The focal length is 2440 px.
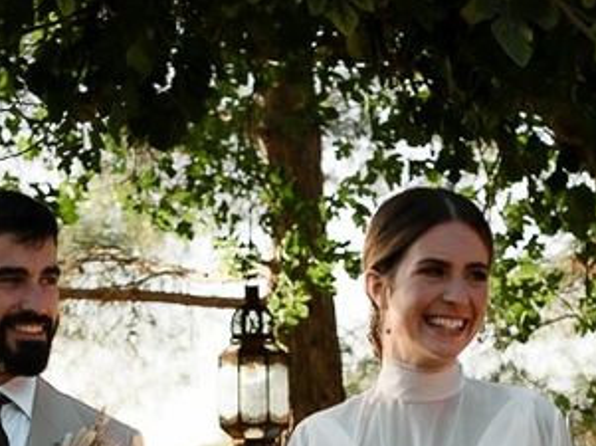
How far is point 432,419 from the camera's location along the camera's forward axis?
5408mm

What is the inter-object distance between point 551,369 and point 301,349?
135 inches

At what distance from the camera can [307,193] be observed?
16017 millimetres

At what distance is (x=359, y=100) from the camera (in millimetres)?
12438

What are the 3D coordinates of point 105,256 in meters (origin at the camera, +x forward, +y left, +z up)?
(17.18, 1.35, -0.24)

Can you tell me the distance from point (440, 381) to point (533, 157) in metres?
5.03

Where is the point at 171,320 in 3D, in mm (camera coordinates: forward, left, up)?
(18366, 951, -728)

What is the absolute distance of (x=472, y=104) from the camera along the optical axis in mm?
8994

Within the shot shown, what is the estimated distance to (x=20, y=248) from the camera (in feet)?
17.6

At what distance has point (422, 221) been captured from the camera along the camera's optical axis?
5235 mm

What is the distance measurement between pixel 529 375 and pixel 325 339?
9.32ft

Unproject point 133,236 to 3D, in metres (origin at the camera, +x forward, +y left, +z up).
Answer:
(17.58, 1.18, -0.10)

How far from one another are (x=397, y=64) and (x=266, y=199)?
4357 millimetres

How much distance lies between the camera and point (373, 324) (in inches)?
216

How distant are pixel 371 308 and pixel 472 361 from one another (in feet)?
41.9

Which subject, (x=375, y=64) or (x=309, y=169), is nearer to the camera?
(x=375, y=64)

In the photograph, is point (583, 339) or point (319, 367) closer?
point (319, 367)

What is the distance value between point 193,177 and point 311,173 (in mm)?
2999

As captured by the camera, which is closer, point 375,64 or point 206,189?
point 375,64

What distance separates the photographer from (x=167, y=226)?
13653 mm

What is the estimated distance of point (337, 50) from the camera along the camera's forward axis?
10.1 meters

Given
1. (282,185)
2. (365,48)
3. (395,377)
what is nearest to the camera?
(395,377)

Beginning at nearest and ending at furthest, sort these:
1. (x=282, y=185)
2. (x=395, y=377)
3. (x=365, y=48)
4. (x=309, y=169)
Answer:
(x=395, y=377), (x=365, y=48), (x=282, y=185), (x=309, y=169)
